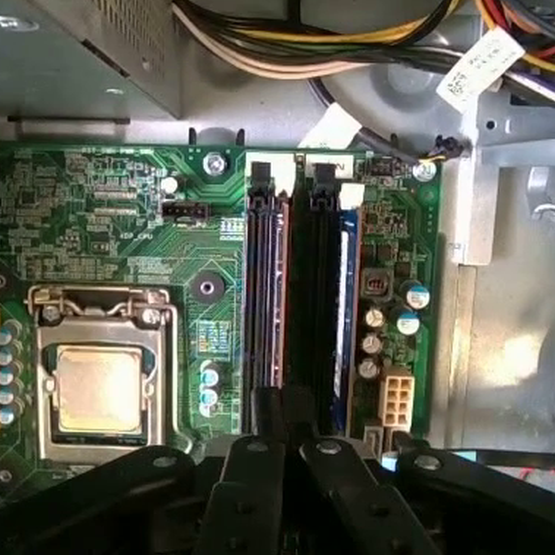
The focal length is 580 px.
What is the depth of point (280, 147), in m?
0.206
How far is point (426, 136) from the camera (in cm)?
20.7
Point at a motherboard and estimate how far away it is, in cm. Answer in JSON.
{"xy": [32, 311], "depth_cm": 20.4}
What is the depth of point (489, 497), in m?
0.098
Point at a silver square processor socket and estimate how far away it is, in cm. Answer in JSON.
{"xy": [97, 377], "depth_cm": 20.6}
